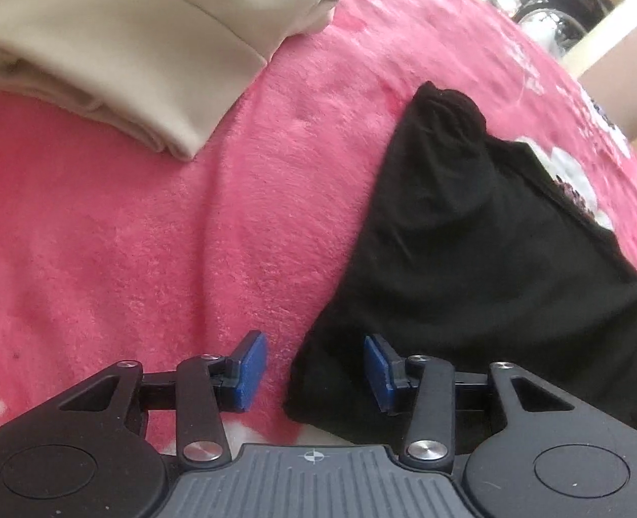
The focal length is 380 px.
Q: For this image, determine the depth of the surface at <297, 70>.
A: 234 mm
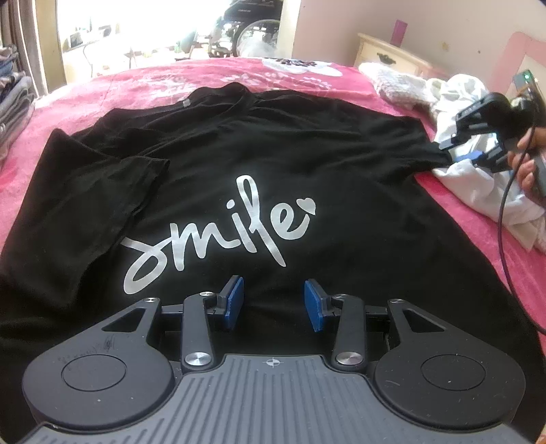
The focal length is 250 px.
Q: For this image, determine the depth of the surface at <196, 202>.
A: 196 mm
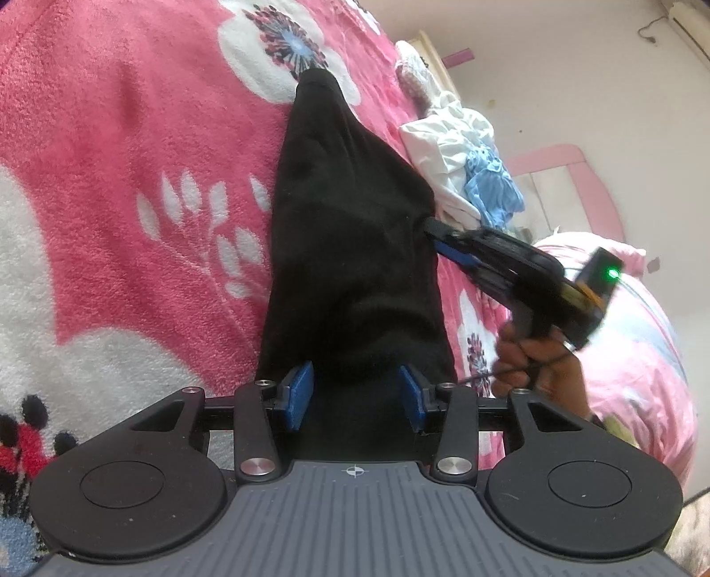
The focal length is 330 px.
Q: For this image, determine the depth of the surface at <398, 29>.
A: 1238 mm
